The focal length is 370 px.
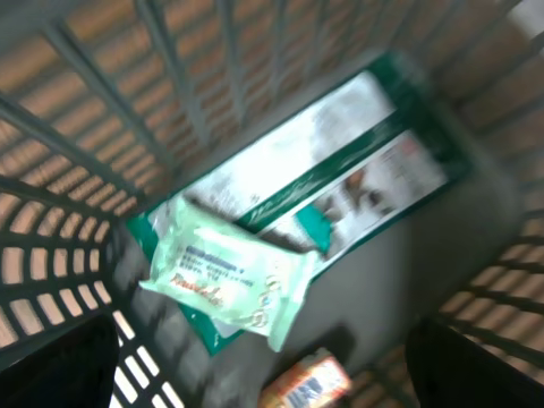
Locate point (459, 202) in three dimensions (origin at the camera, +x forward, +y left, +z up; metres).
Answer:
(0.344, -0.173, 0.002)

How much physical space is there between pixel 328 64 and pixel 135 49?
0.207 meters

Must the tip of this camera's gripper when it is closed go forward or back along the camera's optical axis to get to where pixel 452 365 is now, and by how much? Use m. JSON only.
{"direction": "back", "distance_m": 0.020}

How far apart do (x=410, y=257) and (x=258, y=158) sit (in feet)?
0.540

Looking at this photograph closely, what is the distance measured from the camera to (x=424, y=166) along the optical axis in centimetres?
34.4

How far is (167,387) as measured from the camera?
0.293 meters

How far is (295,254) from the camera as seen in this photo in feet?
0.999

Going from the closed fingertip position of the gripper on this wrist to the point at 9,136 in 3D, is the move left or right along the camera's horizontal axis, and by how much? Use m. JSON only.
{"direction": "left", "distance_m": 0.112}

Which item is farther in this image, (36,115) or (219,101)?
(219,101)

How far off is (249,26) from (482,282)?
0.277m

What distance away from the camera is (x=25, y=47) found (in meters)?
0.129

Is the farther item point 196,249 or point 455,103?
point 455,103

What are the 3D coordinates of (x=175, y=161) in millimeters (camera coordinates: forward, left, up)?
(301, 80, 35)

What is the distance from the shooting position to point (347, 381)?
27.4 centimetres

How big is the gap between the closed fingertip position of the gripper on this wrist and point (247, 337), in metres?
0.243

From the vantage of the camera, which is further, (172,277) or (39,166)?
(172,277)

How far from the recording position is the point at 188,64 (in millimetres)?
200

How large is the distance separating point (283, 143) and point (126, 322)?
0.205m

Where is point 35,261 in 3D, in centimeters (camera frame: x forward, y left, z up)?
(23.0, 15.2, -3.7)

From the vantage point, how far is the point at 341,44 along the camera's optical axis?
316mm

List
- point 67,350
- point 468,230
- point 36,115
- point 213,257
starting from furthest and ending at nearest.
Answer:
point 468,230 → point 213,257 → point 36,115 → point 67,350

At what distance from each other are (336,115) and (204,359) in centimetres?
24.9

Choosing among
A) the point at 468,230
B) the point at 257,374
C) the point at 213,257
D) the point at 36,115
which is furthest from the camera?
the point at 468,230

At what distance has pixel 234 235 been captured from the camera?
30.2cm

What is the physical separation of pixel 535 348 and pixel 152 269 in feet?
0.886

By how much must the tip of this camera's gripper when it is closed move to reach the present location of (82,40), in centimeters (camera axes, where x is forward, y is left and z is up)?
(4.8, 7.1, 9.9)

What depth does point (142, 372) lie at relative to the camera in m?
0.276
